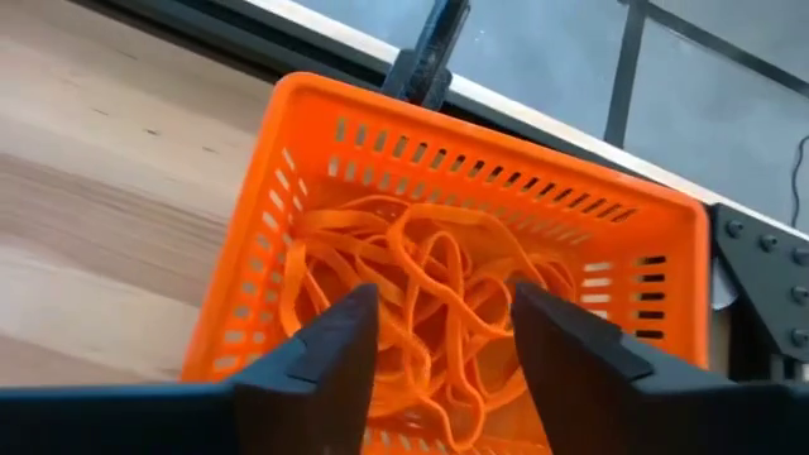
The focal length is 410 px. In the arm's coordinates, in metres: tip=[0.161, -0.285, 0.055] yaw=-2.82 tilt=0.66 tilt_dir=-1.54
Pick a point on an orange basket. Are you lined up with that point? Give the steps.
Orange basket: at (316, 201)
Spot straight below the gripper: (412, 310)
Gap right in the picture ≈ -0.038 m
Gap up in the picture ≈ 0.042 m
Picture right, in the arm's axes = (cos(yaw), sin(yaw)) = (cos(-2.82), sin(-2.82)) = (-0.949, -0.316)
Picture up, in the arm's axes = (-sin(yaw), cos(yaw)) = (0.316, -0.949)
Move = gap right × picture right + gap up × picture up = -0.038 × (-0.949, -0.316) + 0.042 × (0.316, -0.949) = (0.049, -0.028) m
New position = tip + move = (0.161, -0.285) + (0.049, -0.028) = (0.210, -0.313) m
Distance to move = √(0.049² + (-0.028)²) = 0.056 m
Lined up (within 0.02 m)? 0.056 ≥ 0.02, so no
